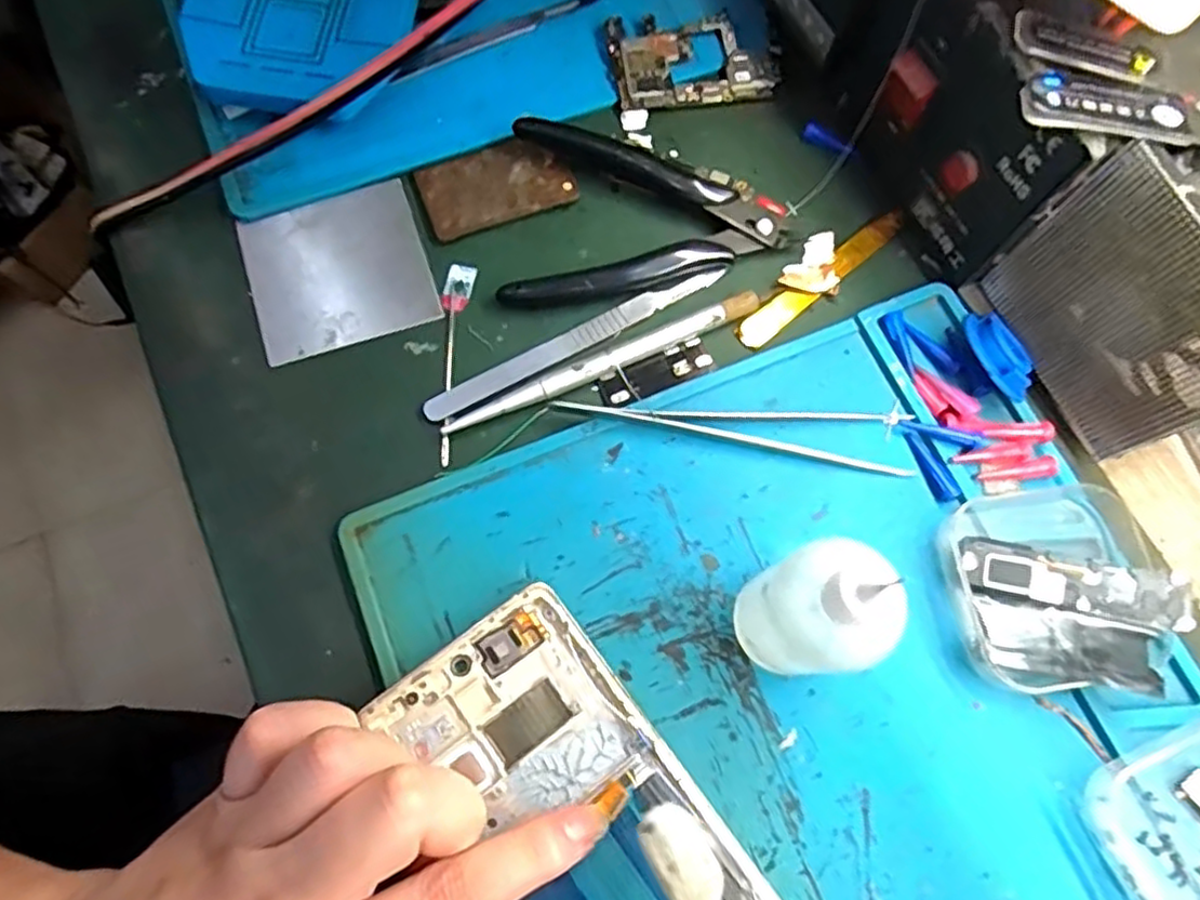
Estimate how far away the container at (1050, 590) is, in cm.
24.3
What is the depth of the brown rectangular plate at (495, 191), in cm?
29.8
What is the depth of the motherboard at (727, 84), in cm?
31.5
